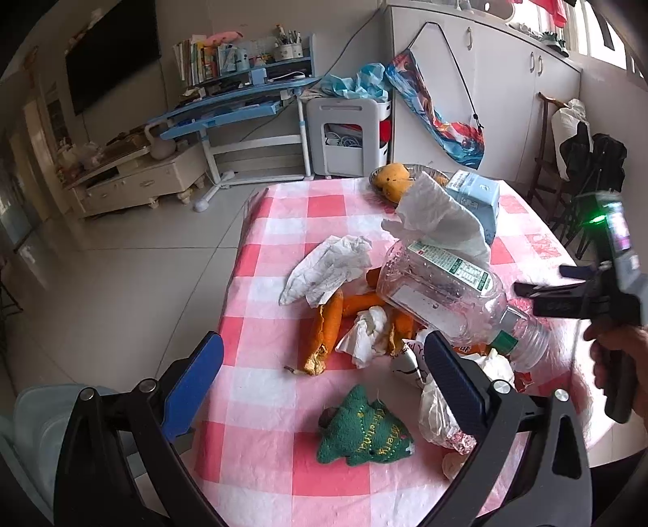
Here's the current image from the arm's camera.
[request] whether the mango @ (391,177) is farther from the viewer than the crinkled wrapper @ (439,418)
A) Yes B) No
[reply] A)
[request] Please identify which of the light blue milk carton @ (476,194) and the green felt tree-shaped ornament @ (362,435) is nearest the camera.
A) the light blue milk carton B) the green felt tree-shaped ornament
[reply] B)
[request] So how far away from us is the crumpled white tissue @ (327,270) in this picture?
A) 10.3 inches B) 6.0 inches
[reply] A)
